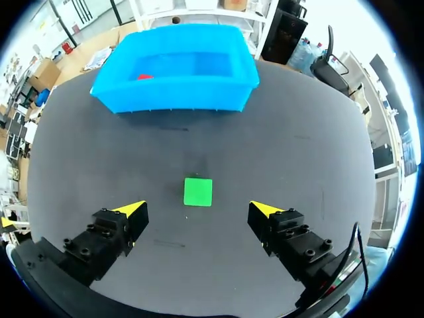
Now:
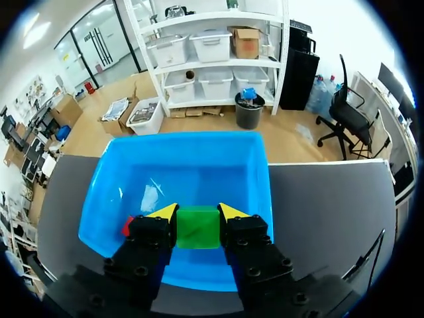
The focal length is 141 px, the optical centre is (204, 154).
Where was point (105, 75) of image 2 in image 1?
[82, 33]
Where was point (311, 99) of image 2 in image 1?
[294, 56]
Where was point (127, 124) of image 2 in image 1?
hidden
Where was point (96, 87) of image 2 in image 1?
[74, 46]
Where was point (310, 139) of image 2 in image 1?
hidden
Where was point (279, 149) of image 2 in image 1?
hidden
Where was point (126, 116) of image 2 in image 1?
hidden
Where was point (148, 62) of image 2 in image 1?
[135, 10]
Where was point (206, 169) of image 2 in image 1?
[198, 55]
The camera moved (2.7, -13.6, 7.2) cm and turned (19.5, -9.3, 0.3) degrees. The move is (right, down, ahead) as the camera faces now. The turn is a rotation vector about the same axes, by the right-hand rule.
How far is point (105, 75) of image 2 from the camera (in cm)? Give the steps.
In image 1: (82, 33)
Lens distortion: too large to triangulate
Depth ≈ 245.6 cm
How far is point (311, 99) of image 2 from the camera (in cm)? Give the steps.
In image 1: (294, 56)
Lens distortion: too large to triangulate
Depth ≈ 109.5 cm
